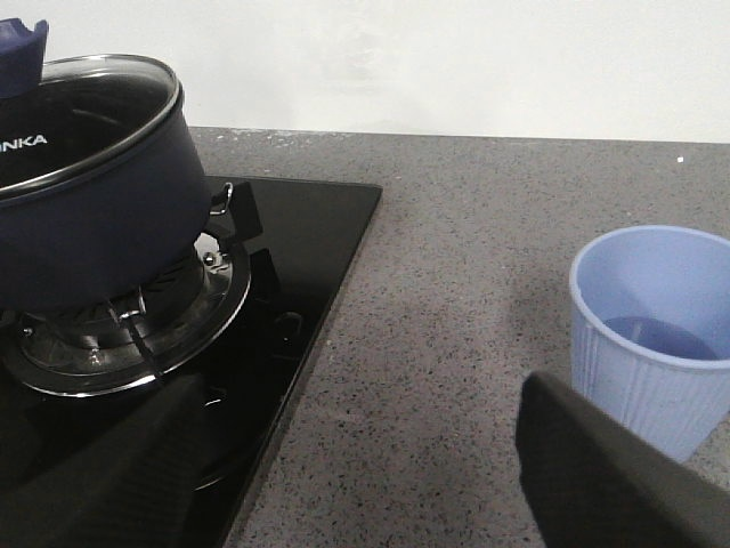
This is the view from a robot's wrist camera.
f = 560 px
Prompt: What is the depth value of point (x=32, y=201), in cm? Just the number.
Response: 27.6

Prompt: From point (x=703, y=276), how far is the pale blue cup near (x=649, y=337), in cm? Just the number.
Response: 4.0

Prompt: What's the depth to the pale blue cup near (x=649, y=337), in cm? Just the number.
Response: 27.9

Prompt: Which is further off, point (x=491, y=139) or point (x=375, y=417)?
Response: point (x=491, y=139)

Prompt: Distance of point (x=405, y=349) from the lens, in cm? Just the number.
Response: 35.9

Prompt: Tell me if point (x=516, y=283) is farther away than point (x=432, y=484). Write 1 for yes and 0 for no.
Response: 1

